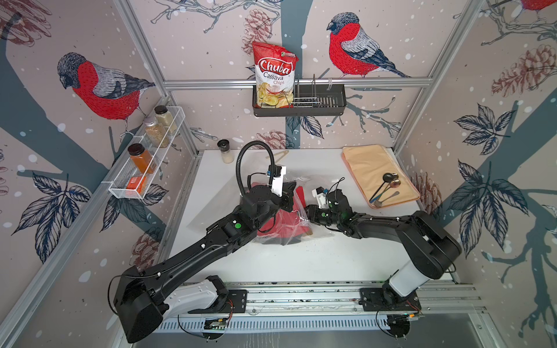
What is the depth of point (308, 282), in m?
0.809
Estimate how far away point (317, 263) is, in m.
0.849
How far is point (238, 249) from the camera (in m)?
0.547
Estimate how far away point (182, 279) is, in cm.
44.2
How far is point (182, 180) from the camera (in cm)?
116.5
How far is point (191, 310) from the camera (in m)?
0.727
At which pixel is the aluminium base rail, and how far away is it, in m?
(350, 308), 0.739 m
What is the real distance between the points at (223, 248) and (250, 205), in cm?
11.5
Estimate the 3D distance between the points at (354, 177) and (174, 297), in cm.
89.9
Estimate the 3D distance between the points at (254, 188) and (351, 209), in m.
0.378
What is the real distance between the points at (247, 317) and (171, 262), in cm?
43.3
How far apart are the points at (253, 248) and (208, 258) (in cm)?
42.8
